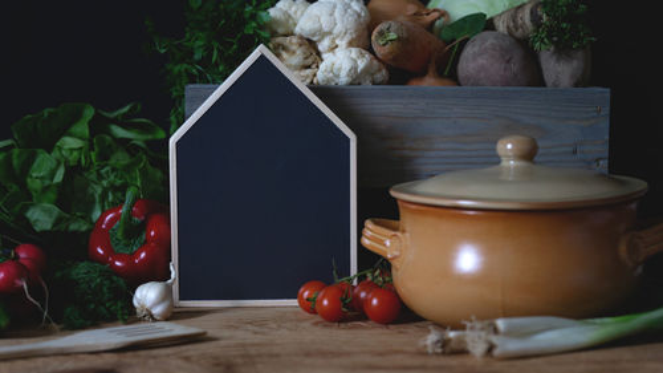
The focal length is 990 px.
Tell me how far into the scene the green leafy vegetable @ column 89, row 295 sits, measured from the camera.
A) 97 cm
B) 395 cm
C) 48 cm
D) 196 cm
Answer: A
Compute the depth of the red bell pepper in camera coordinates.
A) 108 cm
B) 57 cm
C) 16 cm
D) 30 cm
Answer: A
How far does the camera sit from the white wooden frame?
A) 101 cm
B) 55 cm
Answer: A
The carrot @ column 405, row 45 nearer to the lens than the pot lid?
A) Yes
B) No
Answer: B
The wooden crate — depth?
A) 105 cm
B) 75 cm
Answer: A
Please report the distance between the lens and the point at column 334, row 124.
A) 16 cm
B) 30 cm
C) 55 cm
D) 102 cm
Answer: D
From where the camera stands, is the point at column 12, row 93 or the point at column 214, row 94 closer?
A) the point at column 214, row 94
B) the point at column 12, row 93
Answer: A
